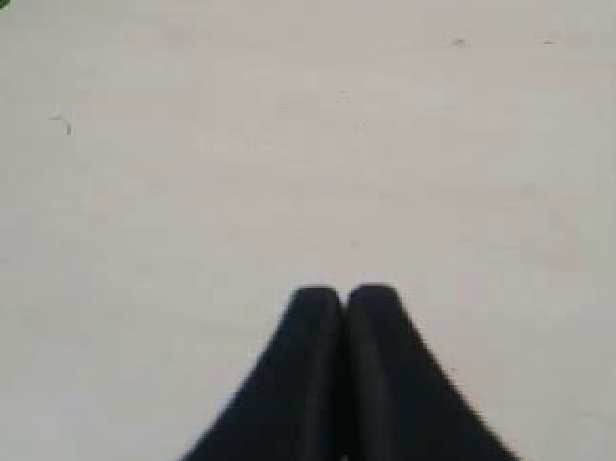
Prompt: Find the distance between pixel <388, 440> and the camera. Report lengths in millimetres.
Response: Roughly 83 mm

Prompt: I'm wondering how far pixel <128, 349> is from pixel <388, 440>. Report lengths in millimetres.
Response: Roughly 262 mm

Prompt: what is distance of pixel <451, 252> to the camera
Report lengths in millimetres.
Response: Roughly 373 mm

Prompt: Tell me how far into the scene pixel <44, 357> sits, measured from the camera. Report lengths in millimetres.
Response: Roughly 333 mm

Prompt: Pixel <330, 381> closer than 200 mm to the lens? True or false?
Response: True

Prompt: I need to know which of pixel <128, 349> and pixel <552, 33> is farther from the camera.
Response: Pixel <552, 33>

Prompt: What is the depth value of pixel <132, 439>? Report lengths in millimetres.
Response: Roughly 308 mm

